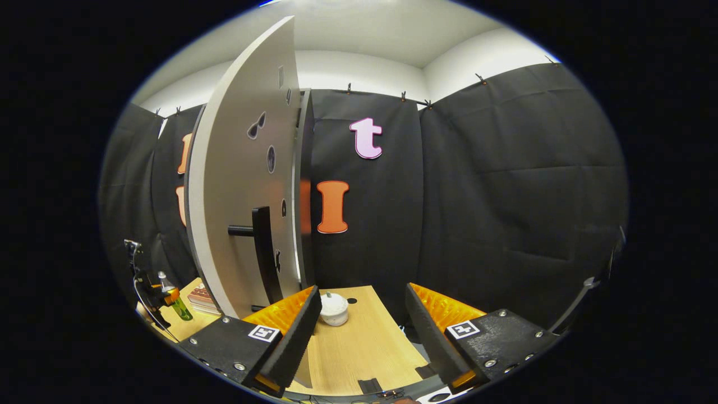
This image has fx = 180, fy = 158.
distance the surface at (493, 196) to the small white pot at (334, 308): 0.308 m
the surface at (484, 139) depth estimate: 0.237 m
depth of the small white pot at (334, 308): 0.201 m
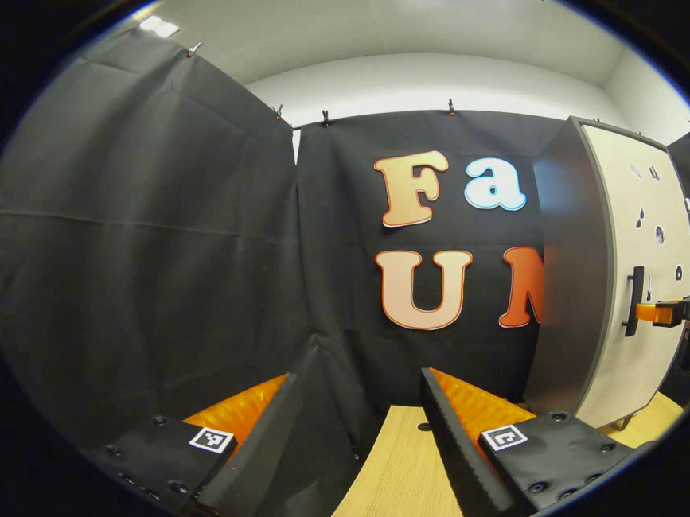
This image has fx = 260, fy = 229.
distance the surface at (392, 357) to the cabinet at (571, 273): 0.736 m
the cabinet at (571, 273) depth estimate: 0.444 m
depth of the surface at (392, 357): 0.933 m
